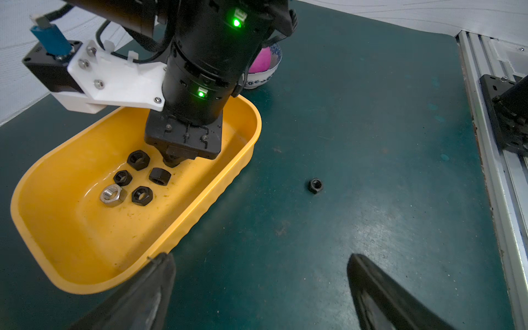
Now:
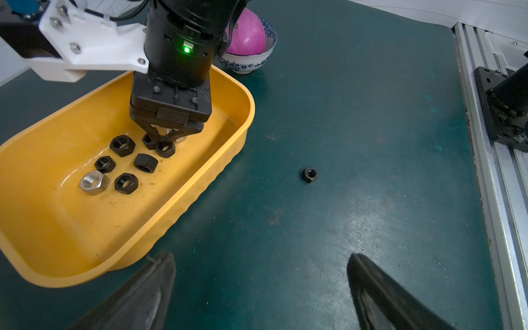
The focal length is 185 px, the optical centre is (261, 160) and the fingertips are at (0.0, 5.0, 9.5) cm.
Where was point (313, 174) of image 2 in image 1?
[319, 185]
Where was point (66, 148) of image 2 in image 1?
[89, 164]
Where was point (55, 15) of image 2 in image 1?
[84, 57]
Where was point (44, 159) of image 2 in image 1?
[70, 174]
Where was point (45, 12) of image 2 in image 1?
[76, 54]
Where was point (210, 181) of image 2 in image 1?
[220, 193]
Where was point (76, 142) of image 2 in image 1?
[96, 157]
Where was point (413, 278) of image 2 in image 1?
[421, 290]
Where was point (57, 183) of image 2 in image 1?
[80, 195]
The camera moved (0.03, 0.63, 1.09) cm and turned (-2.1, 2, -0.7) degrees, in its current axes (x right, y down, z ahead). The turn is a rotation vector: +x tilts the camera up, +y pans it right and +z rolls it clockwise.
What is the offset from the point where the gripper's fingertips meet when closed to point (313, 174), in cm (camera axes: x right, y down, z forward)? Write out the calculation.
Match in image 1: (319, 185)
Lens distortion: small
Corrected for the turn = (319, 185) rotated by (2.1, -2, 0.7) degrees = (311, 179)
Disparity in y = 179 - 174 = 5 px, too small to triangulate
Depth: about 24.8 cm
Right of the camera = (x - centre x) * depth / focal length = (313 - 261) * 24.8 / 185 = 7.0 cm
Down from the camera = (y - centre y) * depth / focal length = (174 - 160) * 24.8 / 185 = 1.9 cm
From the fingertips = (right, down, depth) - fingertips = (7.0, 1.9, 24.8) - (0.0, 5.0, 9.5) = (7.0, -3.1, 15.3) cm
Between the fingers? no
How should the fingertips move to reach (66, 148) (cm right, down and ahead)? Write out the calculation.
Match in image 1: (89, 164)
Lens distortion: small, but non-square pixels can throw off triangulation
Depth: about 21.0 cm
Right of the camera: about -22.2 cm
Down from the camera: about -1.2 cm
From the fingertips = (right, down, depth) - fingertips = (-22.2, -1.2, 21.0) - (0.0, 5.0, 9.5) = (-22.2, -6.2, 11.5) cm
Between the fingers? no
